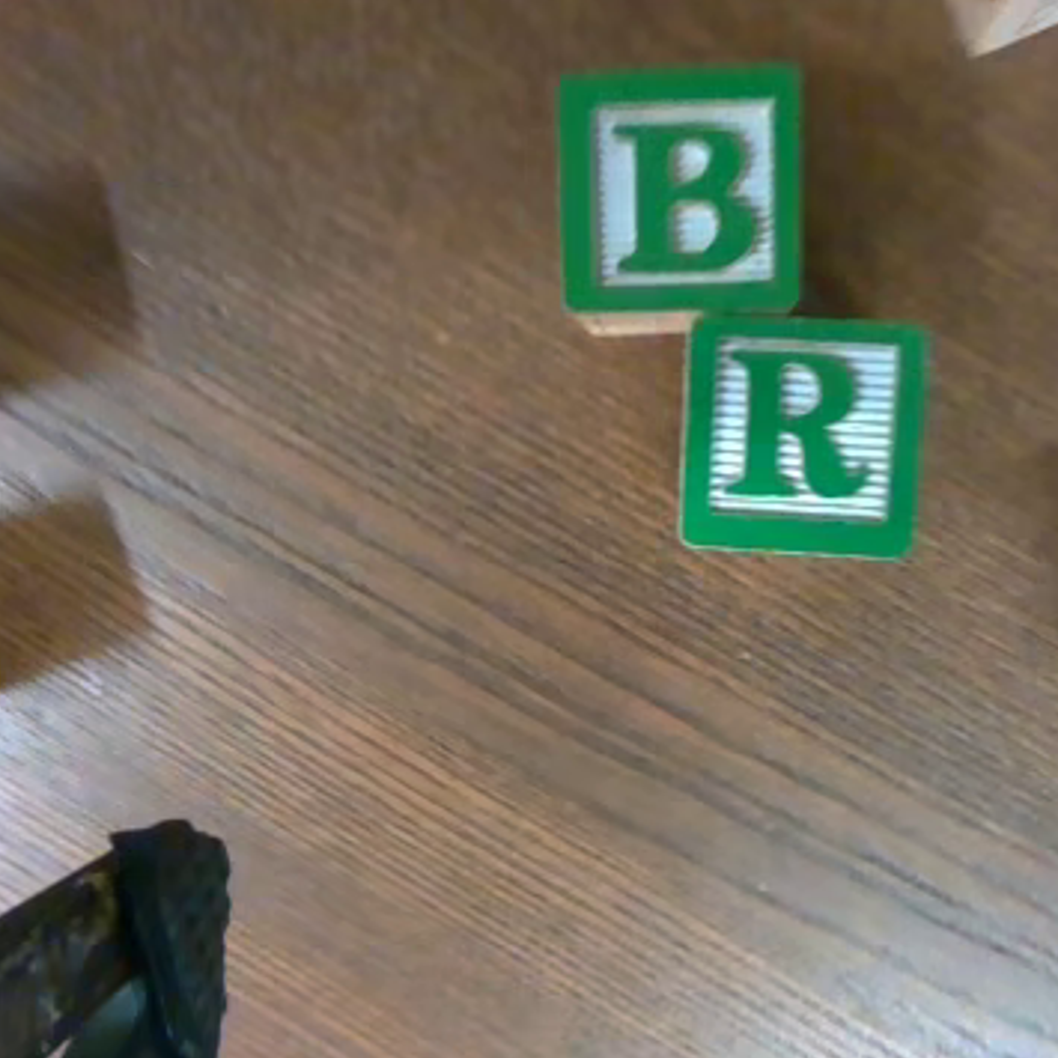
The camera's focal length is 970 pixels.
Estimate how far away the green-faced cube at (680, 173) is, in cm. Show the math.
Real size ≈ 3.2 cm
Edges: (680, 70), (680, 329)
Size in the image = 329 - 70 = 259 px
Distance = focal length × real size / size in the image = 970 × 3.2 / 259 = 12.0 cm
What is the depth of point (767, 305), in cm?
12.3
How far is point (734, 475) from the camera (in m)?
0.13
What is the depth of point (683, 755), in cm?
16.1
